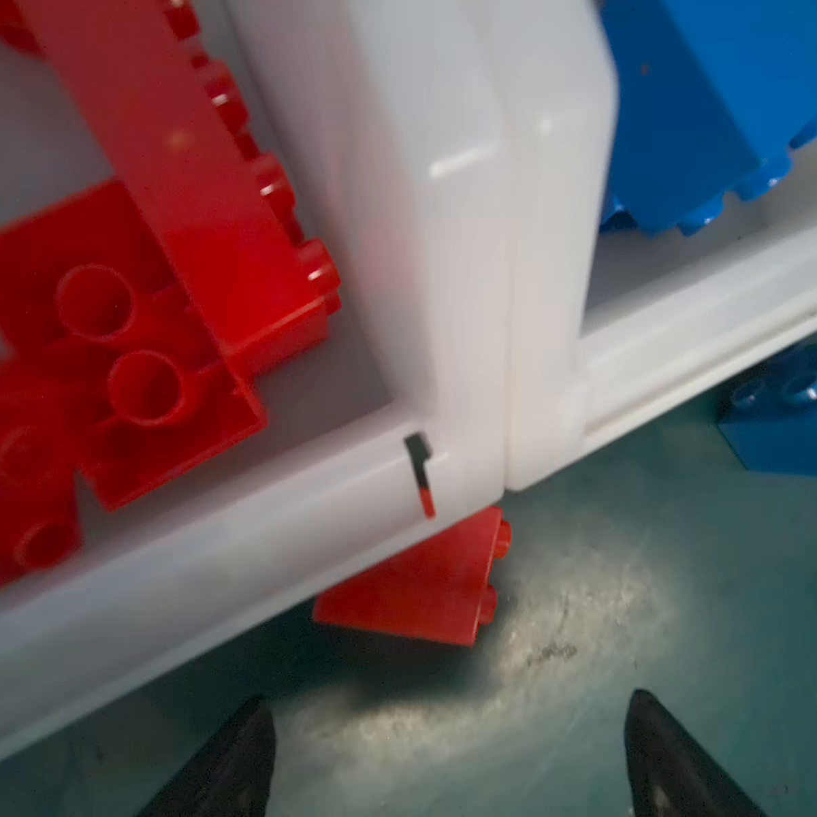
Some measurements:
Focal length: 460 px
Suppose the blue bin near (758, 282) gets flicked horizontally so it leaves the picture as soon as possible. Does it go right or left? Right
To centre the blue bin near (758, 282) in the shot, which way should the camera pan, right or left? Right
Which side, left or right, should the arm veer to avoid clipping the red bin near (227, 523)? Right
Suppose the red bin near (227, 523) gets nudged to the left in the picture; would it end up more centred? No
